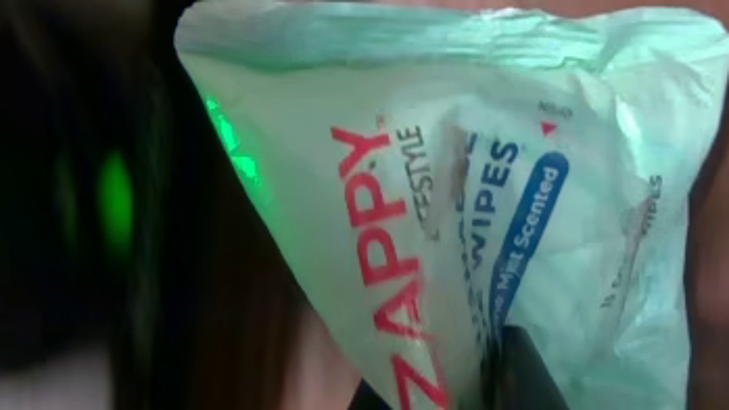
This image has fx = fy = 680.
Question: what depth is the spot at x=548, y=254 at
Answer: 10 cm.

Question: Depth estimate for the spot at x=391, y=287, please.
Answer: 8 cm.

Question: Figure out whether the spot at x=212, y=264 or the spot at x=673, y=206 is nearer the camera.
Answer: The spot at x=673, y=206.

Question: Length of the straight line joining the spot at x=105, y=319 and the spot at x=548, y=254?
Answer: 7 cm.

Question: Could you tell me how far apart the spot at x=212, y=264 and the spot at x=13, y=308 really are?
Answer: 4 cm.

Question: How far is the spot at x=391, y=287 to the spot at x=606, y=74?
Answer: 5 cm.

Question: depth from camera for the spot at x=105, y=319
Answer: 12 cm.

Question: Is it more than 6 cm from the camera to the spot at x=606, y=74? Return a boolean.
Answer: True

